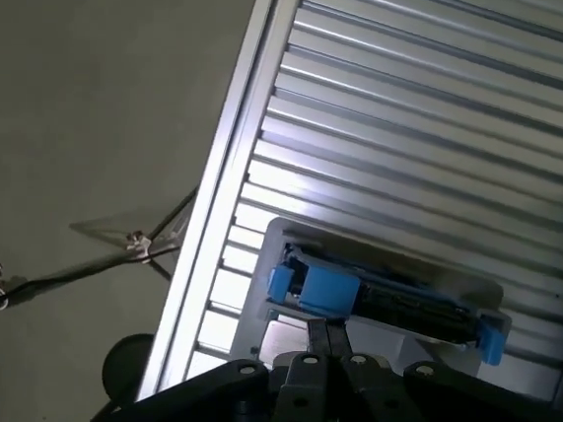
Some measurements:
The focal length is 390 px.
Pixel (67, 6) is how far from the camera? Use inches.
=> About 46.2 in.
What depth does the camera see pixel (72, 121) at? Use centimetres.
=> 118.6 cm.
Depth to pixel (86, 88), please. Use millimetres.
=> About 1180 mm.
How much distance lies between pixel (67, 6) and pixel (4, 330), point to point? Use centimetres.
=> Around 101.5 cm, point to point.
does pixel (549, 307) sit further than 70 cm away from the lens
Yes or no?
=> no
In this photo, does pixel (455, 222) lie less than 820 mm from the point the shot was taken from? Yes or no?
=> yes
